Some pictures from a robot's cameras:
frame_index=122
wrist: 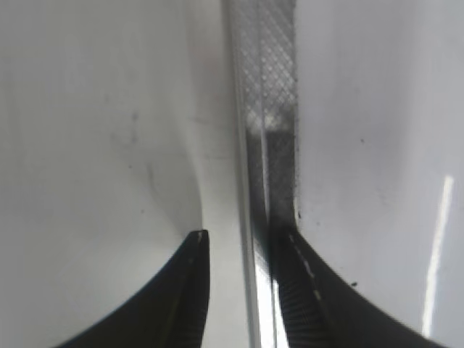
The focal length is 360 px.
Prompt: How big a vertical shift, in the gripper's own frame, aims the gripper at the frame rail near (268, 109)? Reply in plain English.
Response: 51 mm up in the tool frame.

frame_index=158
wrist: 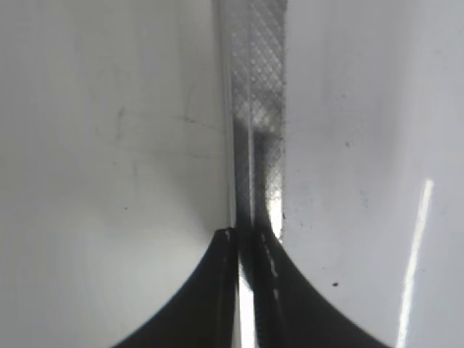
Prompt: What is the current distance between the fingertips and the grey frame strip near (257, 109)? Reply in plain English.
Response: The fingertips are 53 mm from the grey frame strip near (257, 109).

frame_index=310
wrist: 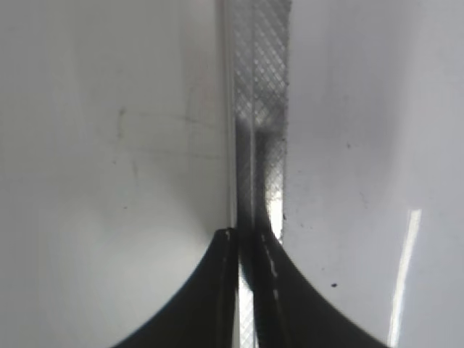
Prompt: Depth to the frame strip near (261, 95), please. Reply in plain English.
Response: It's 110 mm away.

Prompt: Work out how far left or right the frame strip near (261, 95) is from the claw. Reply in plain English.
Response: 6 mm right, more or less.

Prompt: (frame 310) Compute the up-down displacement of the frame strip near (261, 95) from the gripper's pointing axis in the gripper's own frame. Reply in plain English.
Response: A correction of 56 mm up.

